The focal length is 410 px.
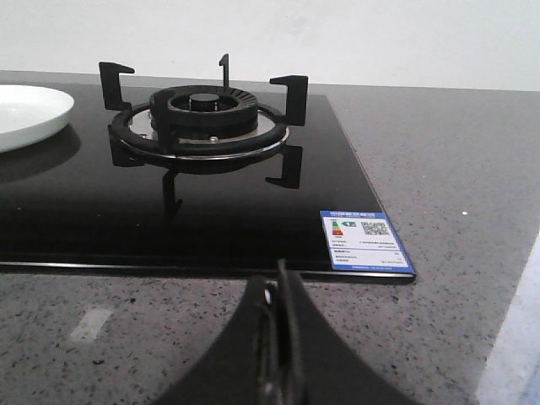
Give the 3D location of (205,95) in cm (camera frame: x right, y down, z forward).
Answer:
(-6.4, -10.0, 42.8)

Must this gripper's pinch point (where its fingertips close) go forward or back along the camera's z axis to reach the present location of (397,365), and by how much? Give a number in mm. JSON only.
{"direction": "forward", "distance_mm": 67}

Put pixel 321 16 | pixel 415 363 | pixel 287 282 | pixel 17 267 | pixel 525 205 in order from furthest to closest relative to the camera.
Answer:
pixel 321 16, pixel 525 205, pixel 17 267, pixel 415 363, pixel 287 282

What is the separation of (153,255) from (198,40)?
0.496 m

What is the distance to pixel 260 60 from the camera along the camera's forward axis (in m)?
0.667

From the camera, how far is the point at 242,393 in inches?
2.49

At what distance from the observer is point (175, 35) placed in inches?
25.50

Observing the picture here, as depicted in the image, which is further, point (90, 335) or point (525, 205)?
point (525, 205)

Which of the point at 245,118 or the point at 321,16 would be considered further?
the point at 321,16

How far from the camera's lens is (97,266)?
231 mm

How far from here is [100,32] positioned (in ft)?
2.110

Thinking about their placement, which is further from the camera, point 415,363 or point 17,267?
point 17,267

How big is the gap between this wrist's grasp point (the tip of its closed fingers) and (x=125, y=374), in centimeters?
9.6

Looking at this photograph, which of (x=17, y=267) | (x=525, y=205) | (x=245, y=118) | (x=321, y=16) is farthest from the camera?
(x=321, y=16)

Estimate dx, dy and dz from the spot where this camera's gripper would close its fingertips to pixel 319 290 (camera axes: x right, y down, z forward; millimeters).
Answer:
(25, 21, 108)

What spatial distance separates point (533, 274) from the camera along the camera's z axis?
251 millimetres

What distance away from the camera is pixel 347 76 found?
0.681m

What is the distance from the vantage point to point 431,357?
190mm

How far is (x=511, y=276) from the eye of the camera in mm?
249

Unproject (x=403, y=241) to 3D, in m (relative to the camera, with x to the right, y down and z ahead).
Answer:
(0.090, 0.032, 0.275)

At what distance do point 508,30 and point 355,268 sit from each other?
0.606 m

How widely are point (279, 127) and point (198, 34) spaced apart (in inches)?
12.56

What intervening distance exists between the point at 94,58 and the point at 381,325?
24.68 inches

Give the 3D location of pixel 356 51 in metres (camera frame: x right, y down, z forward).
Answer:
(0.142, -0.224, 0.663)

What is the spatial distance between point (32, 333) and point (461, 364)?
0.195 meters

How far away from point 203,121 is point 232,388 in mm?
330

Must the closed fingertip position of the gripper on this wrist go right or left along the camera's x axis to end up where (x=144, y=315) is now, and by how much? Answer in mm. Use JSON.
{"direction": "left", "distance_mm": 63}
